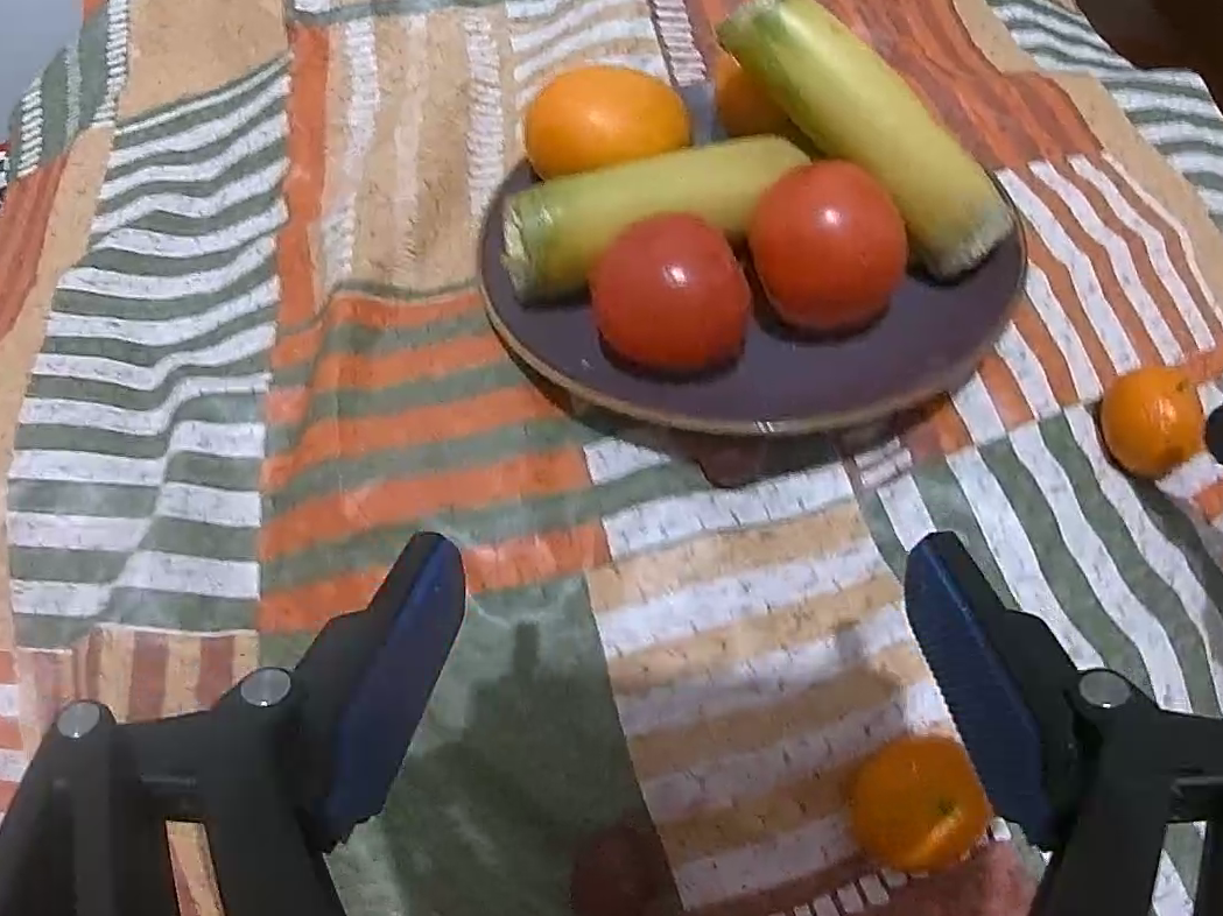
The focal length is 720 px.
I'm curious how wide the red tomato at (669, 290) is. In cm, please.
4.3
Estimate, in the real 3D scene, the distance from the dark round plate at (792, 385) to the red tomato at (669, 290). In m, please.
0.048
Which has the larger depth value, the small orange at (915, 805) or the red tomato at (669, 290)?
red tomato
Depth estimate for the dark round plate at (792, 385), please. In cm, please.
21.1
